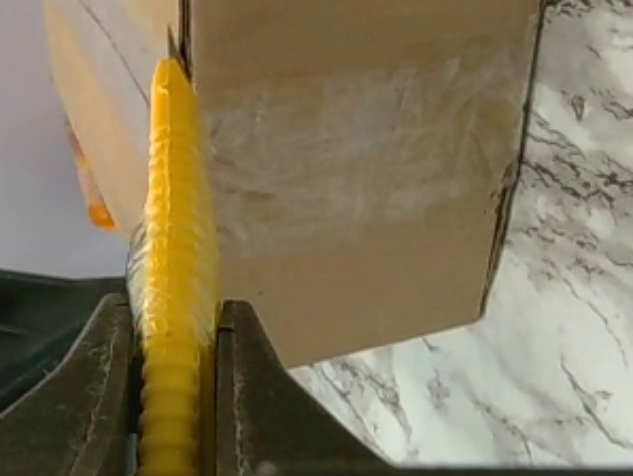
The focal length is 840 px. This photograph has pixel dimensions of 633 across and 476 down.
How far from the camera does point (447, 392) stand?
32.7cm

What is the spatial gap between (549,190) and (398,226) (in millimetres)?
44

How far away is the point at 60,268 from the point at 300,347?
0.697m

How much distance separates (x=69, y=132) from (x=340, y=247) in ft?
2.137

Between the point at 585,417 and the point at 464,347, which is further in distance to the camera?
the point at 464,347

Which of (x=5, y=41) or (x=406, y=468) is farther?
(x=5, y=41)

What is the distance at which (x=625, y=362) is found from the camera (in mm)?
235

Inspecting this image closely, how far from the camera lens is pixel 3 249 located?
2.831 feet

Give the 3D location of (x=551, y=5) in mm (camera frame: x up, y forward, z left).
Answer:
(64, 233, -63)

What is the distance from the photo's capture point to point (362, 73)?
0.218 m

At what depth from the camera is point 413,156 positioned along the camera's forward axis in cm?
23.9

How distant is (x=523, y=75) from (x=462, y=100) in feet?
0.067

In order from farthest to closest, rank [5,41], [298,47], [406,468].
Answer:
1. [5,41]
2. [298,47]
3. [406,468]

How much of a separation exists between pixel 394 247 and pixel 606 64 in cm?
7.8

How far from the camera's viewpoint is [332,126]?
0.730 ft

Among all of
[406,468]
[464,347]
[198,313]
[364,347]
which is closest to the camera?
[406,468]

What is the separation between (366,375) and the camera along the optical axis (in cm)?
39.5

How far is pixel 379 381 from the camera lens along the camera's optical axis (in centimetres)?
38.1

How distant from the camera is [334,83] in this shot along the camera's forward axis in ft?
0.709

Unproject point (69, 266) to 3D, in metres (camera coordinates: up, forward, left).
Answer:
(-0.032, 0.904, 0.275)

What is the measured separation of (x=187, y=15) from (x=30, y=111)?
26.40 inches

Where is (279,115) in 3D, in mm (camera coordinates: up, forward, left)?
(31, 214, 10)

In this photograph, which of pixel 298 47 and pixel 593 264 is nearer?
pixel 298 47
